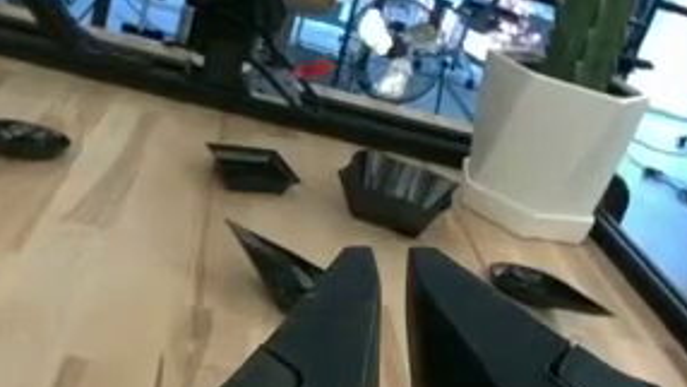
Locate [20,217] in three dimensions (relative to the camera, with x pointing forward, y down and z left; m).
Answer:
(0.468, 0.014, 0.194)

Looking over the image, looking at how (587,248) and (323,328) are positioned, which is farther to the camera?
(587,248)

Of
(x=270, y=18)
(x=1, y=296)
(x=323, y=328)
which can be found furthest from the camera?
(x=270, y=18)

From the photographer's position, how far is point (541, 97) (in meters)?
0.636

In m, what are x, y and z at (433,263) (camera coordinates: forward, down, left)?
(0.100, 0.009, -0.011)

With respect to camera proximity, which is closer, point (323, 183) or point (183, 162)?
point (183, 162)

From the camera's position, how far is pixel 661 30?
14.783ft

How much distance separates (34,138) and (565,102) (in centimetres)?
40.9

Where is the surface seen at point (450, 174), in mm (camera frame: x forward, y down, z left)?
(775, -20, -106)

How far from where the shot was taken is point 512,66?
0.651 metres

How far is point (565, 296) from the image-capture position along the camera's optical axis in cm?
55.9

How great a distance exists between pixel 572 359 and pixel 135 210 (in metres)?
0.471

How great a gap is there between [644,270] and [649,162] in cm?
433.8

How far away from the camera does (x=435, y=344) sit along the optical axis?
0.088m

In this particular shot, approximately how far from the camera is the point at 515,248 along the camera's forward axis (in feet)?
2.120

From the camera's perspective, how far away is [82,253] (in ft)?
1.482

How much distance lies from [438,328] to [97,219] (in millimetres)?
436

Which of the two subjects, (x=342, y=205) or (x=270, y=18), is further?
(x=270, y=18)

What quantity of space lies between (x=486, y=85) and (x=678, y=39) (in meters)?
4.294

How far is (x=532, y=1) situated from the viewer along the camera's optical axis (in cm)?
387.2

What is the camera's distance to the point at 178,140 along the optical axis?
65.1cm

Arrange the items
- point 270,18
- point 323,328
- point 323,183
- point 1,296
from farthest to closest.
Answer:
point 270,18, point 323,183, point 1,296, point 323,328

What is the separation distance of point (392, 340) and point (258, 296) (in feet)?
0.273
